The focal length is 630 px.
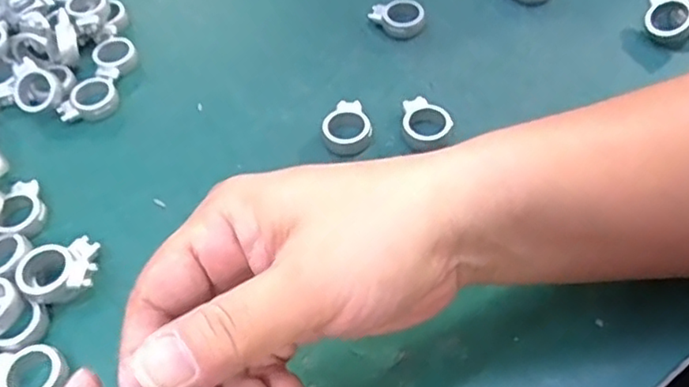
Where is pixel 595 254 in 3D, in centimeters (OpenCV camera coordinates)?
(8.9, 2.2, 22.5)

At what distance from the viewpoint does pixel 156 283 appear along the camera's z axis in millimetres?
192

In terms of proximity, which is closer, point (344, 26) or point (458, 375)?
point (458, 375)

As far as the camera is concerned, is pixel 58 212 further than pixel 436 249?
Yes

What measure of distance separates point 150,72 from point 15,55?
83 millimetres

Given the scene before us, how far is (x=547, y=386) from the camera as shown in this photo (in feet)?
0.861

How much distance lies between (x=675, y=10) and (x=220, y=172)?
0.905ft

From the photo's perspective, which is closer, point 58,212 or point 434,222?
point 434,222

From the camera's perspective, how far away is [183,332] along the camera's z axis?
6.80 inches

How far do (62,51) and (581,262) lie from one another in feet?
1.028

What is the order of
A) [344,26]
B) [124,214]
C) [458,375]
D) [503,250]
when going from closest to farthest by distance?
1. [503,250]
2. [458,375]
3. [124,214]
4. [344,26]

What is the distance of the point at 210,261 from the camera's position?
7.64 inches

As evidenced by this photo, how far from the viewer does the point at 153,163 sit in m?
0.346

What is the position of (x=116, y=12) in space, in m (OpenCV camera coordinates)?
(-0.146, -0.116, 0.406)

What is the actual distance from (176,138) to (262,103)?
5.3 cm

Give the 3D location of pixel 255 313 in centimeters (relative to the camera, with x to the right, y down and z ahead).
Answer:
(-2.4, 3.3, 17.3)

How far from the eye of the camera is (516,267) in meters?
0.218

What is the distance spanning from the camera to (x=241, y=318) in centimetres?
17.3

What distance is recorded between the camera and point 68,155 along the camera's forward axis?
1.151 feet

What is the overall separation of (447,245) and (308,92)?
0.643ft

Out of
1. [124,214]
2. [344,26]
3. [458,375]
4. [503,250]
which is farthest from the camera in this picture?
[344,26]

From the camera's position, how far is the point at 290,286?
0.573ft

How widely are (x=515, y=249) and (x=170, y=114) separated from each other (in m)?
0.229
